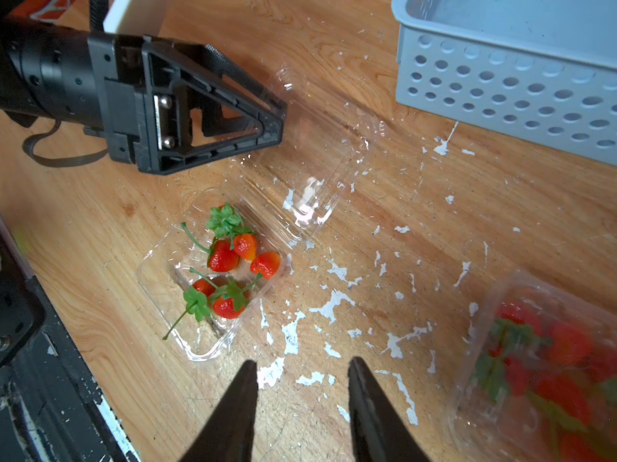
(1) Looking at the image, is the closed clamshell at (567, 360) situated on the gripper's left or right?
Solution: right
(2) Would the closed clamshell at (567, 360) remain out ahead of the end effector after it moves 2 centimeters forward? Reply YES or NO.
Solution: YES
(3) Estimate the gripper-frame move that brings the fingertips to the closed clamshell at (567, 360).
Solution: right 17.3 centimeters / down 6.3 centimeters / forward 5.6 centimeters
